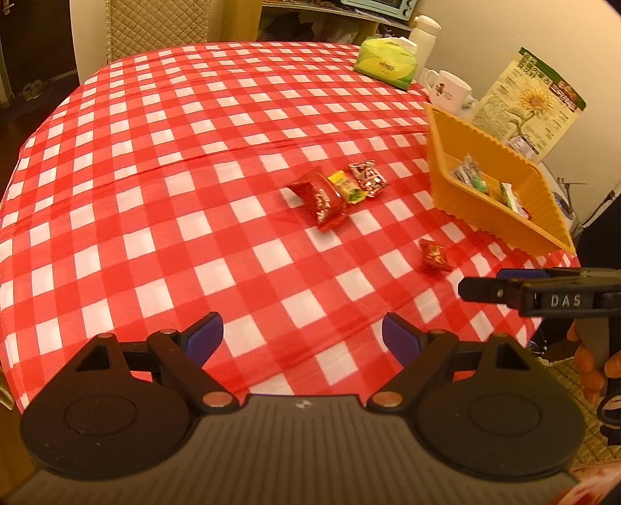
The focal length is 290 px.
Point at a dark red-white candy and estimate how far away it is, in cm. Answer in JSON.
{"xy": [368, 179], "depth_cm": 33.4}
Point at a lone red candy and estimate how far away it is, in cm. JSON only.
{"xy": [434, 255], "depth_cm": 28.4}
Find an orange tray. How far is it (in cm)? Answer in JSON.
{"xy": [500, 217], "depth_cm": 31.4}
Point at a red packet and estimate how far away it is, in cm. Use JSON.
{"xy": [320, 199], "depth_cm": 27.8}
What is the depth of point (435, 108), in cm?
40.5
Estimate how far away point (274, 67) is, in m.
0.501
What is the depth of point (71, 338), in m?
0.175
